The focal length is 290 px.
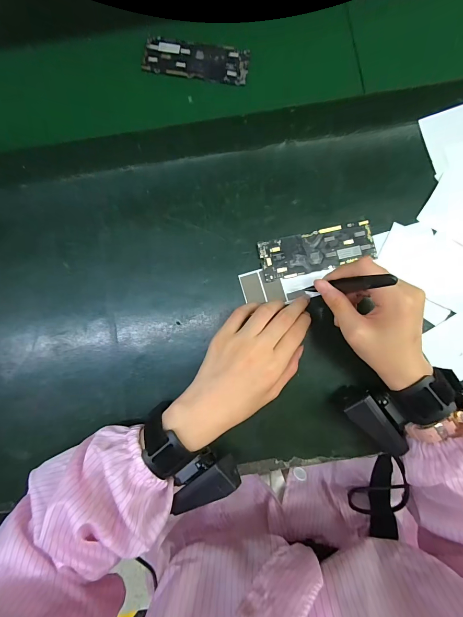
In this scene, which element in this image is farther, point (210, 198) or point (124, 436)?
point (210, 198)

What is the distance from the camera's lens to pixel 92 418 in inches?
12.61

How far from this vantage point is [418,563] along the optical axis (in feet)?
0.76

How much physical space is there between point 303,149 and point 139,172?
0.19 meters

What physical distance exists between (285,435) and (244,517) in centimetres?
13.7

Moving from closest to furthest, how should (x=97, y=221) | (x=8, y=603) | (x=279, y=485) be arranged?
(x=8, y=603)
(x=97, y=221)
(x=279, y=485)

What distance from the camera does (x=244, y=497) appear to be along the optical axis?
0.39m

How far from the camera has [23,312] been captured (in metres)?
0.33

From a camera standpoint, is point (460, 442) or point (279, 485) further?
point (279, 485)

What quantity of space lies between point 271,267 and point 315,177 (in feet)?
0.37

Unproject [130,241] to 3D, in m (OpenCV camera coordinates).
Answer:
(-0.113, -0.075, 0.330)

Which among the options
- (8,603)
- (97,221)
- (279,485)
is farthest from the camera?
(279,485)

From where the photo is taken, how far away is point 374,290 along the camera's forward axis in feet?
0.79

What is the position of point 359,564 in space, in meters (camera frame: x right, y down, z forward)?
(0.102, 0.203, 0.233)

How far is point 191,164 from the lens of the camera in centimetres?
32.7

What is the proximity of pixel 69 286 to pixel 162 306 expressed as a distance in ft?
0.36

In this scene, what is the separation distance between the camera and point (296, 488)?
0.39m

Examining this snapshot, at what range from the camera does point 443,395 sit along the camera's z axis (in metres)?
0.25

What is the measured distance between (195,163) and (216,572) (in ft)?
1.27

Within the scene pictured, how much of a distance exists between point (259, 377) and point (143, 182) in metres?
0.25

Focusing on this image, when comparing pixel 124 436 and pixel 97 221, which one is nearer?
pixel 124 436

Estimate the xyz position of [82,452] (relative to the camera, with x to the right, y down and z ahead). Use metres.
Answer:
(-0.137, 0.133, 0.270)

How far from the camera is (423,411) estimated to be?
0.26 metres
